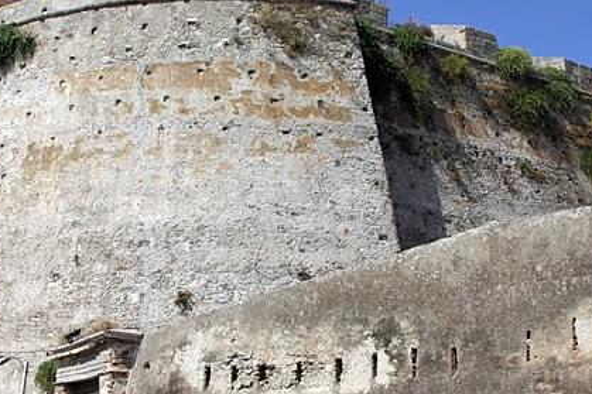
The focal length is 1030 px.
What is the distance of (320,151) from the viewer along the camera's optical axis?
1715 cm

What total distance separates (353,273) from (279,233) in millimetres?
5462

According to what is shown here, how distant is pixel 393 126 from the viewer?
18.6 m

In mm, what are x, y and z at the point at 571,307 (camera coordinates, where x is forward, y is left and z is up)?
(9182, -2442, -978)

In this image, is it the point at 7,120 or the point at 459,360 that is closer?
the point at 459,360

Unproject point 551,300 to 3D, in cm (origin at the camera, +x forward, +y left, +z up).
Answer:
(934, -231, -93)

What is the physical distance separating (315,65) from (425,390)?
8838 mm

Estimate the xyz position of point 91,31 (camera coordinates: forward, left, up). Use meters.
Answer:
(18.33, 3.66, 2.95)

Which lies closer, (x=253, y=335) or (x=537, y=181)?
(x=253, y=335)

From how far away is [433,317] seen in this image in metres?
10.2

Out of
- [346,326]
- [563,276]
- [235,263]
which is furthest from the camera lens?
[235,263]

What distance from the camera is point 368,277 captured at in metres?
11.0

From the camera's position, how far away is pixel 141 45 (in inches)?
706

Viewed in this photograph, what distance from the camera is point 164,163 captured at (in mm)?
17070

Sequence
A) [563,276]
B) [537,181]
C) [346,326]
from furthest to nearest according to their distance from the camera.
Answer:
[537,181] → [346,326] → [563,276]

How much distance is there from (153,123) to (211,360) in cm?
606

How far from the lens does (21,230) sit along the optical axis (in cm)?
1755

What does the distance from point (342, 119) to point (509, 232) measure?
7.91 meters

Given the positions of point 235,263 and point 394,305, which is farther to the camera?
point 235,263

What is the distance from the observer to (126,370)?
14.0 meters

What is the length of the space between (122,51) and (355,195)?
4836 mm

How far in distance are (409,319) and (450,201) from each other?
835 cm

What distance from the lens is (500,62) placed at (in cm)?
2070
